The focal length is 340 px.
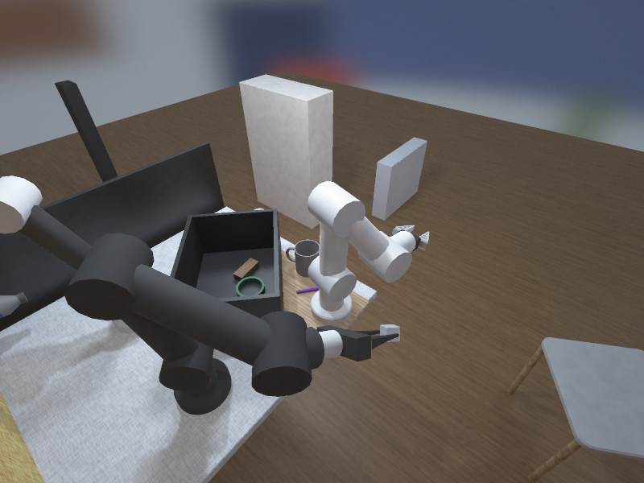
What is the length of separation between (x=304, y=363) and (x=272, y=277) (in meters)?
0.61

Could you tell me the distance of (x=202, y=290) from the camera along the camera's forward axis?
111.4 centimetres

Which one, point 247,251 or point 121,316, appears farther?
point 247,251

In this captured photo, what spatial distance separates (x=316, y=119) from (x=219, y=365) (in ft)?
5.91

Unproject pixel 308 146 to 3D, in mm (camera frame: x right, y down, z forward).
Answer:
(-91, -653, 2308)

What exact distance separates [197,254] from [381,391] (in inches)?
46.59

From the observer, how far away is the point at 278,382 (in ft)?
1.89

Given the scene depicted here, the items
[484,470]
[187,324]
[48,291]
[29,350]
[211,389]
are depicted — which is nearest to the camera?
[187,324]

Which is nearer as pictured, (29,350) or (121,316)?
(121,316)

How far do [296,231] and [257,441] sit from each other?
156.4 centimetres

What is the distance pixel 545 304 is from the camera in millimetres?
2162

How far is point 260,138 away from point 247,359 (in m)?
2.28

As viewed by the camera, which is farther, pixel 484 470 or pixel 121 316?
pixel 484 470

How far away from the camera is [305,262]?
1113 millimetres

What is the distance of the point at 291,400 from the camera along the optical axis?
1711 millimetres

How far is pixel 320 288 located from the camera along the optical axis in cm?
93.6

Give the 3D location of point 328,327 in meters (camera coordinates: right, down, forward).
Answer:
(0.013, 0.190, 0.749)

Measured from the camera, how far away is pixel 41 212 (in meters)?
0.76

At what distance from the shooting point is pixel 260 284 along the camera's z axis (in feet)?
3.69

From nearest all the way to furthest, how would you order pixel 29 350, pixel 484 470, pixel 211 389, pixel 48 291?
pixel 211 389, pixel 29 350, pixel 48 291, pixel 484 470

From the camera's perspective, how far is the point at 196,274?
1.14 m

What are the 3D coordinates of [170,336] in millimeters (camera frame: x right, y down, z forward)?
(-300, 188, 666)

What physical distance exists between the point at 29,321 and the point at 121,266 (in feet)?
2.52
